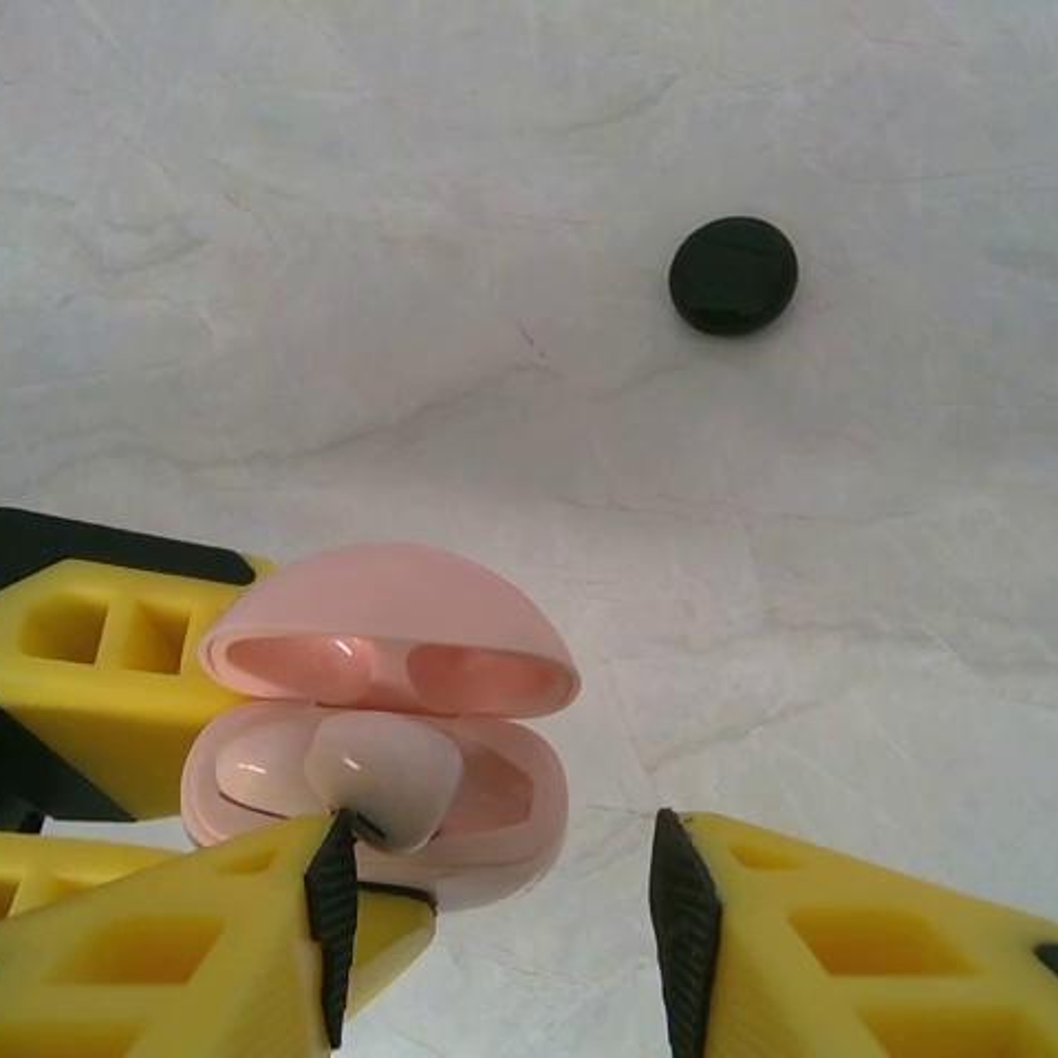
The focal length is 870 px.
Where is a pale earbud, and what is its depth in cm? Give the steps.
Location: (378, 765)
Edges: (314, 742), (448, 809)
Span in the image = √((448 − 314)² + (809 − 742)²) = 150 px
Real span ≈ 1.8 cm
Depth = focal length × real span ÷ span in the image = 870 × 1.8 ÷ 150 = 10.4 cm
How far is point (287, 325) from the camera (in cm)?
41.3
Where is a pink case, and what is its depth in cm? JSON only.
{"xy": [413, 629], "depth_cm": 10.2}
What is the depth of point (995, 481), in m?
0.304
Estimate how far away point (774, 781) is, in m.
0.298
